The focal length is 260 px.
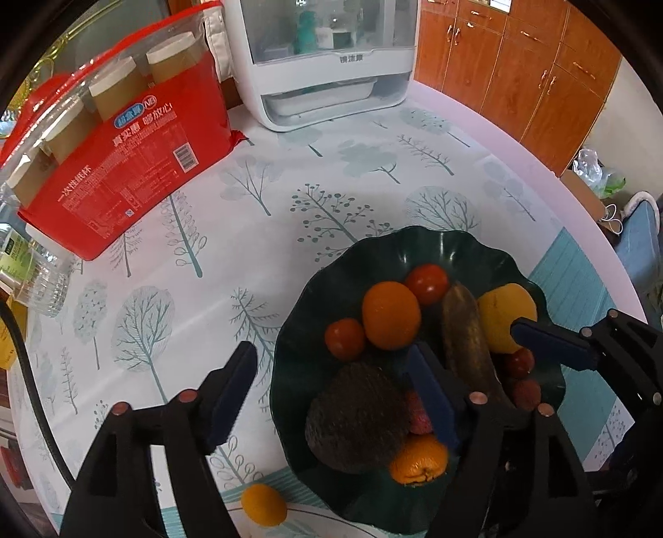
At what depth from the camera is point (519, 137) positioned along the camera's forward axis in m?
1.096

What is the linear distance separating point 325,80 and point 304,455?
0.369 metres

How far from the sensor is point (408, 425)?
124 mm

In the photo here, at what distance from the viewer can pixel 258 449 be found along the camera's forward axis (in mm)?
157

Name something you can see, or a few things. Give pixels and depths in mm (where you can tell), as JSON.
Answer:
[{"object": "white sterilizer box", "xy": [327, 62], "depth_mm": 215}, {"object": "dark green wavy plate", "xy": [456, 248], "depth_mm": 196}, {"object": "brown banana", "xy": [466, 331], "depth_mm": 146}, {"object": "avocado", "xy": [356, 418], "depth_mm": 114}, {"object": "yellow fruit", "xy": [506, 315], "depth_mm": 143}, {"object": "small orange fruit", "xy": [264, 505]}]

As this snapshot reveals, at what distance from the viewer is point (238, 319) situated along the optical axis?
20.2 centimetres

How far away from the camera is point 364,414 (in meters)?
0.115

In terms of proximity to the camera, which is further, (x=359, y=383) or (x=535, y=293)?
(x=535, y=293)

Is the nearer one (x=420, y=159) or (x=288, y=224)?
(x=288, y=224)

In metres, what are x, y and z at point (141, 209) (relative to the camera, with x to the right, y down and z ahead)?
(-0.240, -0.091, 0.250)

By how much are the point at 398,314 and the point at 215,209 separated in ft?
0.723

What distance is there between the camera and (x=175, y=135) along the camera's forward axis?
0.693 feet

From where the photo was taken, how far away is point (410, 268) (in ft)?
0.650

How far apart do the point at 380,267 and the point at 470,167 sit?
8.24 inches

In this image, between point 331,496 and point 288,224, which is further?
point 288,224

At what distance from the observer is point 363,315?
0.535 ft

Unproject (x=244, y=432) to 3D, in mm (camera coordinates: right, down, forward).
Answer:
(-65, 117, 163)

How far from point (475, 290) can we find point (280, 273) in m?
0.168
